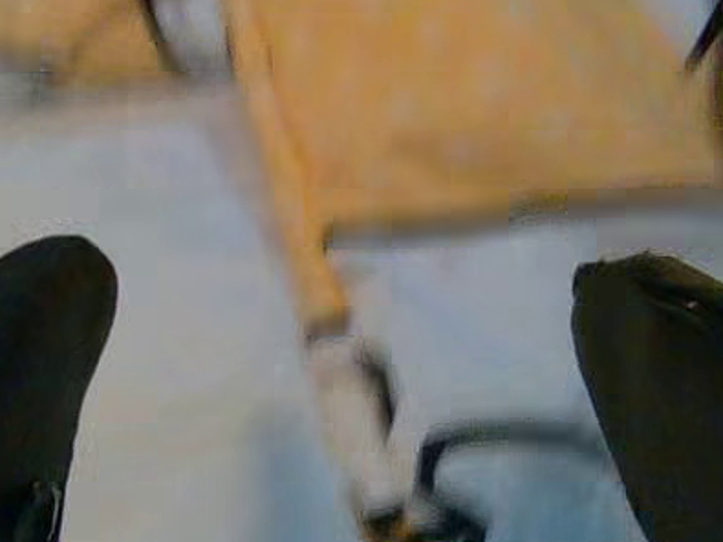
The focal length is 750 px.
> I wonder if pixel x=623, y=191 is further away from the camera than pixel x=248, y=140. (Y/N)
N
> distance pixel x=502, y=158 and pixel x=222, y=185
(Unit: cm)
Close to 11.0 centimeters.
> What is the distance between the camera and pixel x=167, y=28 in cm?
Looks like 30.5 centimeters.
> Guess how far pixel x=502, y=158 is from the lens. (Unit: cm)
About 25.8 centimeters from the camera.
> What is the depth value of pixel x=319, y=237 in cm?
25.8 centimeters, roughly.
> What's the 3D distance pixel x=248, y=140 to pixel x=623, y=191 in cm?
approx 14.5 centimeters
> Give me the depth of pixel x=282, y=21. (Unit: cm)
Maybe 28.0 centimeters.
